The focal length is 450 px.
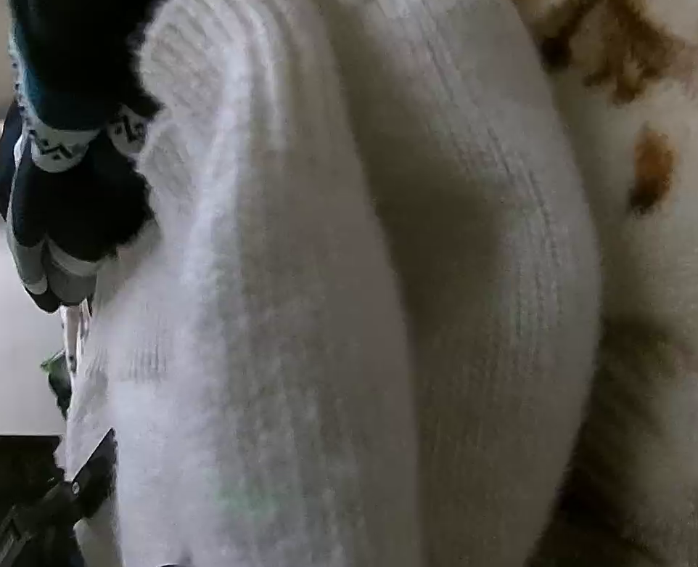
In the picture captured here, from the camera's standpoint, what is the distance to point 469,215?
67 mm

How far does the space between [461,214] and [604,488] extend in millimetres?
55

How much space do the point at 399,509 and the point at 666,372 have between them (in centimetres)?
5.0

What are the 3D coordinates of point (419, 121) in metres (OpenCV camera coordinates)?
(0.011, -0.026, 0.067)

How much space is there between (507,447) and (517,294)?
23 millimetres

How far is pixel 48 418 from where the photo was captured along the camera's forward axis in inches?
62.09

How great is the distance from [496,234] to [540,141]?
0.057 ft

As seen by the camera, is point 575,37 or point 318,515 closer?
point 318,515

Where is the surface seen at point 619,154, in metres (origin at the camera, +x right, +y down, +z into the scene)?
(0.047, -0.026, 0.067)

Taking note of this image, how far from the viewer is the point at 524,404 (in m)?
0.06

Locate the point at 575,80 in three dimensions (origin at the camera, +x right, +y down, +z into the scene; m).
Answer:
(0.043, -0.042, 0.073)

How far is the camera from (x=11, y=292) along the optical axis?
62.99 inches

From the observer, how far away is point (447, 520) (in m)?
0.06

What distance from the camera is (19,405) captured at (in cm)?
151.4

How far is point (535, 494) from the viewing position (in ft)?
0.19

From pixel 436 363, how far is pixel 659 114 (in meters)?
0.06

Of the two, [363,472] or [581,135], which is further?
[581,135]

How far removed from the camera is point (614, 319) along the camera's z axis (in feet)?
0.22

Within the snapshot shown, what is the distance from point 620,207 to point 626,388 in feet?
0.10

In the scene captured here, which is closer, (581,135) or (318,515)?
(318,515)

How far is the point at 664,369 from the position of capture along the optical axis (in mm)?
60
